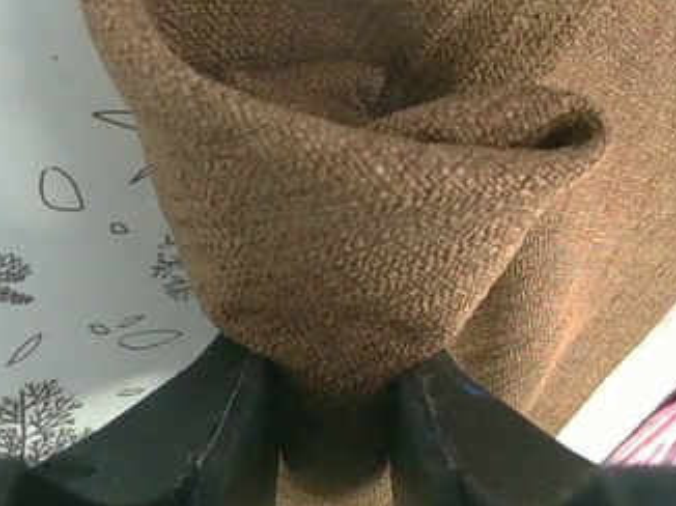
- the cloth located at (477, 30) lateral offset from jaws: right 0.8 inches
